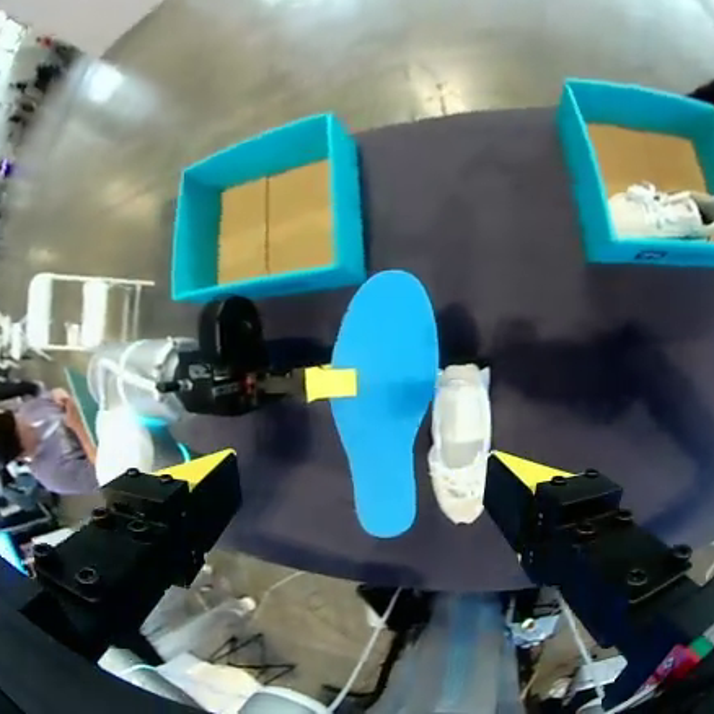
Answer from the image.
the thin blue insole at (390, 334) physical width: 8.1 centimeters
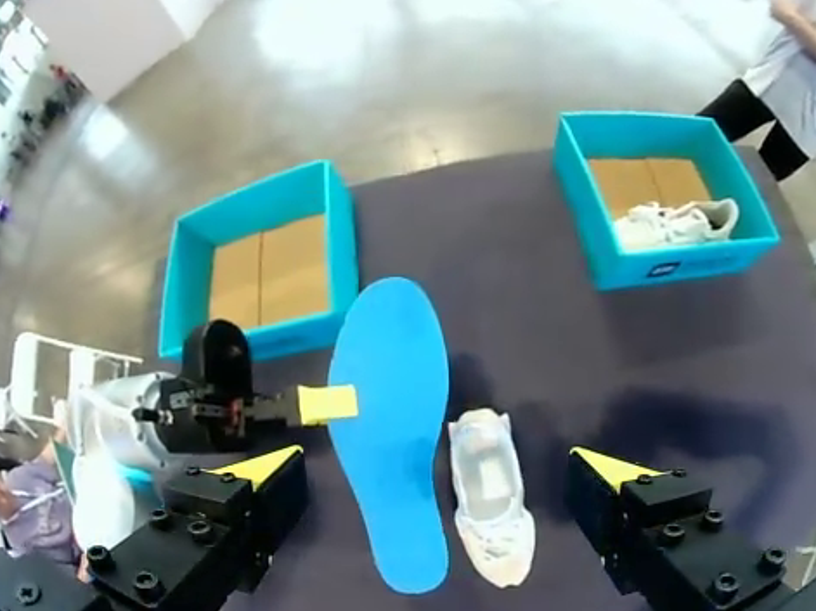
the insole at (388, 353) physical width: 7.7 centimeters
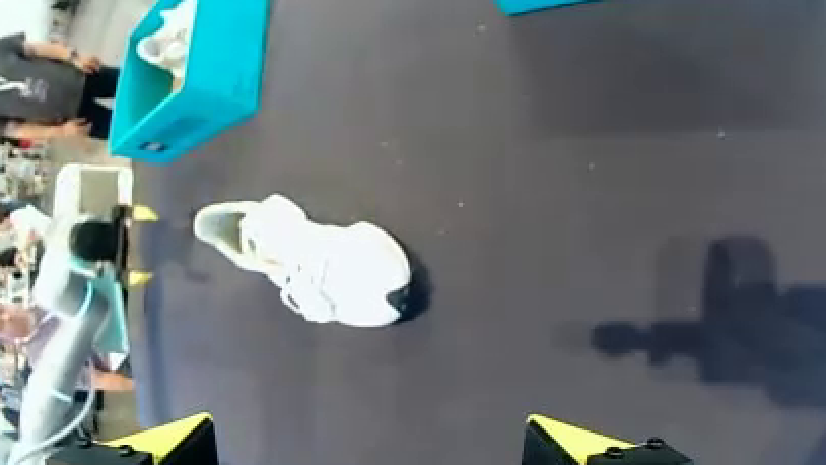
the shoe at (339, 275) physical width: 9.2 centimeters
